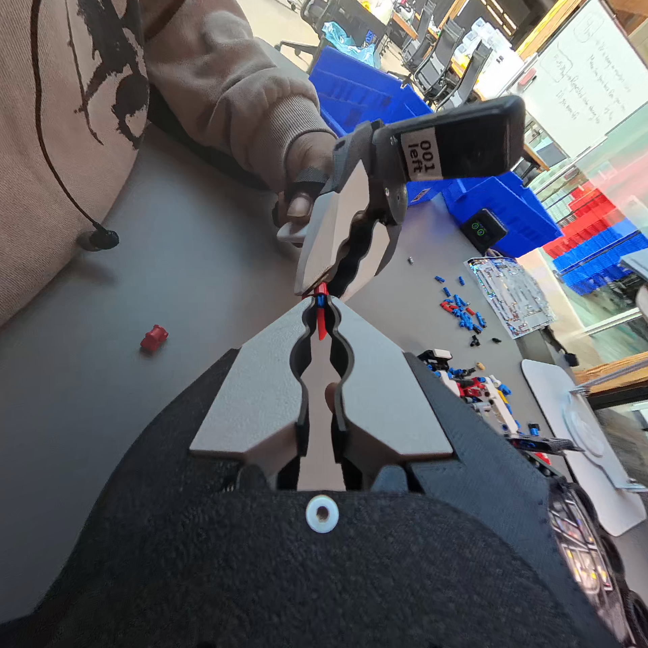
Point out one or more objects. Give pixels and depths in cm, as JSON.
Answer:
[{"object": "grey worktop", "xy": [196, 280], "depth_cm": 21.1}]

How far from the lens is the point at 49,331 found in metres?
0.150

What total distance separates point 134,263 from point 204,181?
4.89 inches

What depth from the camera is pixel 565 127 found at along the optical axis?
232.1 cm

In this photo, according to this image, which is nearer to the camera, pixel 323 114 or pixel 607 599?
pixel 607 599

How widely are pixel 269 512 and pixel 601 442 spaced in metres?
0.567

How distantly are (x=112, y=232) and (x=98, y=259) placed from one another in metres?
0.022

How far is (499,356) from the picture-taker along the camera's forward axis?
402 mm

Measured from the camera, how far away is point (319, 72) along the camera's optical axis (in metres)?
0.373

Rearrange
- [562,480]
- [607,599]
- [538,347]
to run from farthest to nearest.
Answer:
1. [538,347]
2. [562,480]
3. [607,599]

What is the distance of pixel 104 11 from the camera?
0.162 m

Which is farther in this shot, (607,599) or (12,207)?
(607,599)

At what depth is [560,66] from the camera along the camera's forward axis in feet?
6.822

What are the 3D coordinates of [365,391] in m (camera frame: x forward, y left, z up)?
(0.079, -0.012, -0.020)

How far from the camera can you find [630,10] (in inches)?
171.36

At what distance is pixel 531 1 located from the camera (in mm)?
4504

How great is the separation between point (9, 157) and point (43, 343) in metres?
0.091

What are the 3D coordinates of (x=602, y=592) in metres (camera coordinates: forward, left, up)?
(0.171, -0.175, -0.169)
